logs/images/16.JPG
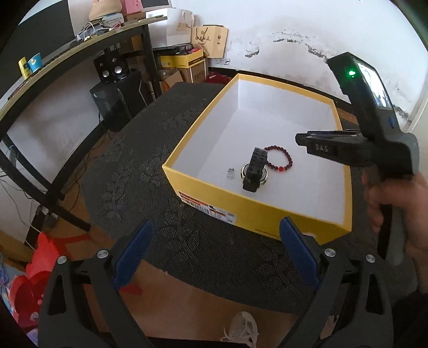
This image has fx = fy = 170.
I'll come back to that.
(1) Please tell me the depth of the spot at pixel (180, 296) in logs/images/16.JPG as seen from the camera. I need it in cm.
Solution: approx. 55.1 centimetres
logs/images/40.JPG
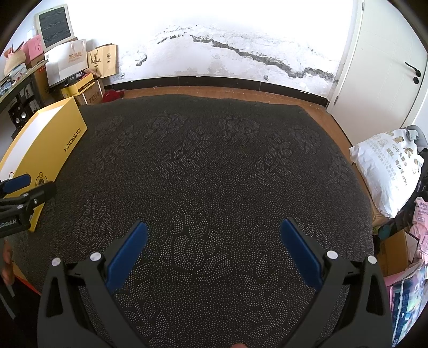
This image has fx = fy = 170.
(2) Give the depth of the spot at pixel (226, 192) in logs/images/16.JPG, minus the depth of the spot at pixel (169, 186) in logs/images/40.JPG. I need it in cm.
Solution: -7.8 centimetres
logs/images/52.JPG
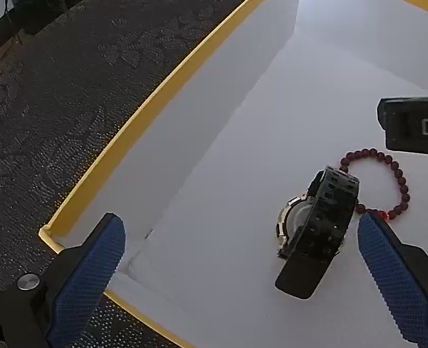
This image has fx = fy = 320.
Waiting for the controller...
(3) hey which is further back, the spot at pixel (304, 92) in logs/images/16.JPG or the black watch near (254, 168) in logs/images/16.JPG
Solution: the spot at pixel (304, 92) in logs/images/16.JPG
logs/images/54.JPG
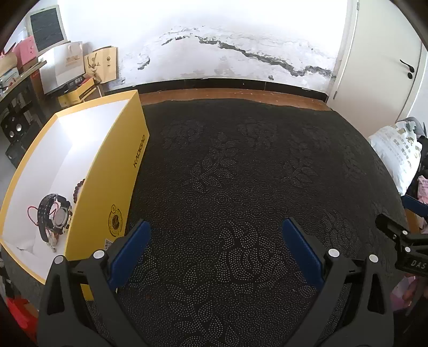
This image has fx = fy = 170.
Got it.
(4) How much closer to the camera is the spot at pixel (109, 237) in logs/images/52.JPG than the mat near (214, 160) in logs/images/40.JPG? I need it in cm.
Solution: 18.0 centimetres
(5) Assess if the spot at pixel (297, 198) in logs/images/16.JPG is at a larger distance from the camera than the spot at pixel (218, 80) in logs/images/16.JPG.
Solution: no
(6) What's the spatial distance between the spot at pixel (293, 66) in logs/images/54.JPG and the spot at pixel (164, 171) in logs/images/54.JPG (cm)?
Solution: approx. 170.5 centimetres
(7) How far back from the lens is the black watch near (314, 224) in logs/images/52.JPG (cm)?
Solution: approx. 16.3 centimetres
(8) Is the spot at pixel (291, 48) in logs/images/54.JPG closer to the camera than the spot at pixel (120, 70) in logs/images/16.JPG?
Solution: no
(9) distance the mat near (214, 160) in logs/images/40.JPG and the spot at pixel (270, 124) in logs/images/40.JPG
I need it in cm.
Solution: approx. 18.0 centimetres
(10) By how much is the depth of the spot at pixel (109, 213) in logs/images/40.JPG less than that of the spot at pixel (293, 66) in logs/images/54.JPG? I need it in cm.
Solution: 104.3 centimetres
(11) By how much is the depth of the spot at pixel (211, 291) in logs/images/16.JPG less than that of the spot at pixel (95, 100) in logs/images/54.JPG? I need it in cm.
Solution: 3.6 centimetres
